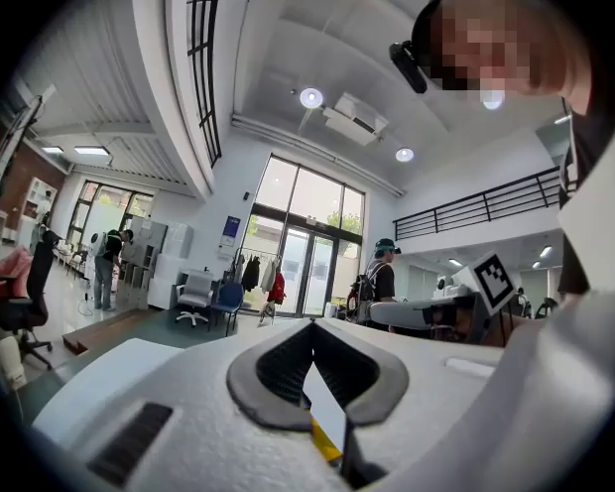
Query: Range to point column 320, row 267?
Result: 4.258 m
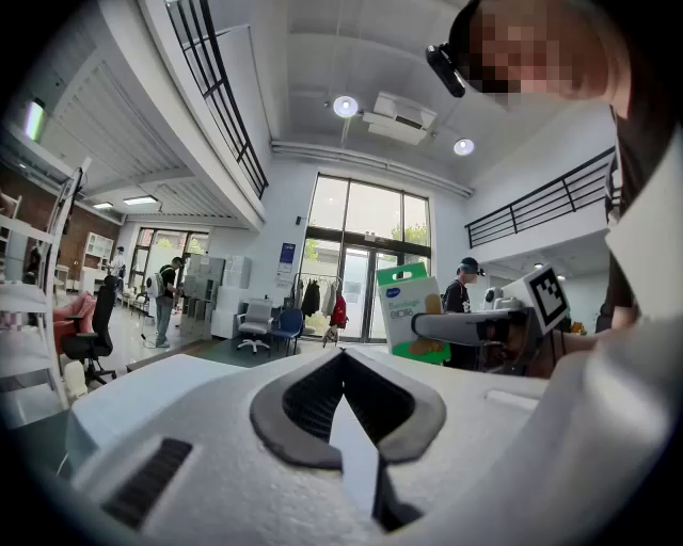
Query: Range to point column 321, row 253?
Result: 3.931 m
